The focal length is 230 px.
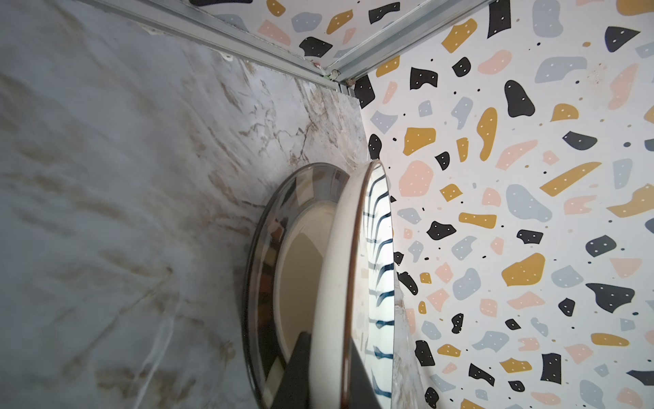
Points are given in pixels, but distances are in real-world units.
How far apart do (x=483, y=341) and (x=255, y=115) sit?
500 millimetres

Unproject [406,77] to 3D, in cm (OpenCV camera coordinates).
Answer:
(13.4, -20.7, 36.7)

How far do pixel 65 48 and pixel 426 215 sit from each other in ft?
1.417

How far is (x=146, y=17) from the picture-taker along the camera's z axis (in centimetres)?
14.0

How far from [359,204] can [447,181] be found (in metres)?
0.348

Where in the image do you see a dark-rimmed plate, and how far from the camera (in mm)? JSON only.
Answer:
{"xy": [261, 283], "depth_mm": 144}

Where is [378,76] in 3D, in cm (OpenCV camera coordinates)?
(9.4, -22.1, 38.8)

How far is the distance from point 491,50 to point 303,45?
255 mm

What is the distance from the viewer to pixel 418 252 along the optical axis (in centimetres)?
43.0

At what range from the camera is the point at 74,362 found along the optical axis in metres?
0.093

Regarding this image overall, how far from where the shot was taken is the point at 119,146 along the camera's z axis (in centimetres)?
11.5

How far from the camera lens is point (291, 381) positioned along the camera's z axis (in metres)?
0.067

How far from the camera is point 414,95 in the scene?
1.205ft

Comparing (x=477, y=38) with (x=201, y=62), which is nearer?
(x=201, y=62)

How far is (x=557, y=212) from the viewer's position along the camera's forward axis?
31.6 cm

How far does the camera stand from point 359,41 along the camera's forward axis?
35.2 cm

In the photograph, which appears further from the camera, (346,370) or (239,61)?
(239,61)

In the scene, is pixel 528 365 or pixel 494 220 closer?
pixel 494 220
